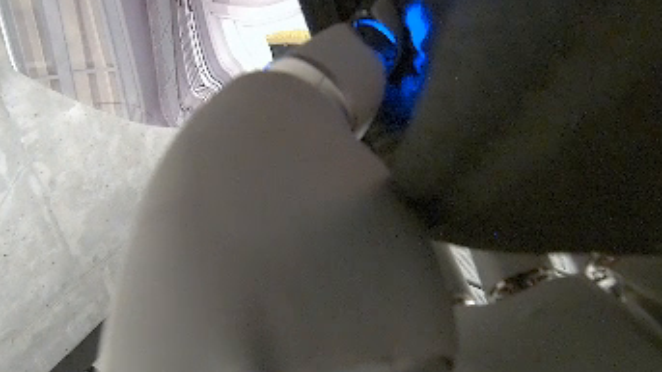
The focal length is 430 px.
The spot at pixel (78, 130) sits one hundred two centimetres from the camera.
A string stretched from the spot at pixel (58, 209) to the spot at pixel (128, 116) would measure thirty-two centimetres.
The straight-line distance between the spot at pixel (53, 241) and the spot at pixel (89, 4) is fifty-five centimetres.
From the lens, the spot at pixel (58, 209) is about one hundred three centimetres away.
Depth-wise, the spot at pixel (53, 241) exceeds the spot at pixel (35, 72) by twenty-two centimetres.
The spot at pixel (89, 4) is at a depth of seventy-nine centimetres.
